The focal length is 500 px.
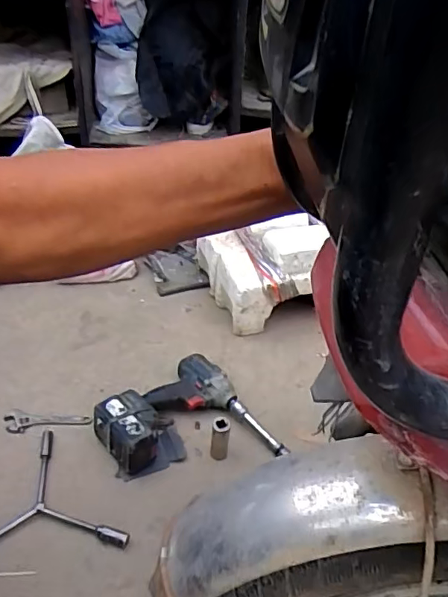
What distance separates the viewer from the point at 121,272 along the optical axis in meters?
1.167

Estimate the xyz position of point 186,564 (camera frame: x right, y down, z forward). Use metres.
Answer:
(-0.027, 0.194, 0.373)

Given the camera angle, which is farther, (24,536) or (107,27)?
(107,27)

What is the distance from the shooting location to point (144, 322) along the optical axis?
1.063 m

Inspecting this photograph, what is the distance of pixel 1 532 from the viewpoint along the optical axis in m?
0.696

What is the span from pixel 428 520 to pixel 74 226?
0.283m

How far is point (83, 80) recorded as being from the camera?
1.159m

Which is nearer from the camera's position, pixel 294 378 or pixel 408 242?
pixel 408 242

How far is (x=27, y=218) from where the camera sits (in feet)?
1.052

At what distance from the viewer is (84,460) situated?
797 millimetres

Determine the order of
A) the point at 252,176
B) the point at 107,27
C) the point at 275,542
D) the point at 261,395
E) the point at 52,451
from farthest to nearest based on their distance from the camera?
the point at 107,27 → the point at 261,395 → the point at 52,451 → the point at 275,542 → the point at 252,176

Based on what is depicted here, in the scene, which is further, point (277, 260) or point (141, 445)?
point (277, 260)

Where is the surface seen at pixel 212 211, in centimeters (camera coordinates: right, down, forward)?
(-0.7, -5.3, 30.5)

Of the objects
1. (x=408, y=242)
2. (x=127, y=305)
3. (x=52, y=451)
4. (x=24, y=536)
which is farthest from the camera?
(x=127, y=305)

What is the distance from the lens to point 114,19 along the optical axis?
3.973ft

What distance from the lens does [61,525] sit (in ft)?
2.356

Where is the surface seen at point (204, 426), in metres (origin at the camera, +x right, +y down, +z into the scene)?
(-0.033, 0.219, 0.868)

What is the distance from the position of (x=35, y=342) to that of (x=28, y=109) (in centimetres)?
53.9

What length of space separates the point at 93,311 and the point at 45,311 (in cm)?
9.8

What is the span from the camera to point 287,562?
1.079 feet

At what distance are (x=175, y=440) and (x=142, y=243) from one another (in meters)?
0.572

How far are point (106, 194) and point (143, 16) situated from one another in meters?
1.118

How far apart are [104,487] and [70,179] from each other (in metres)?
0.585
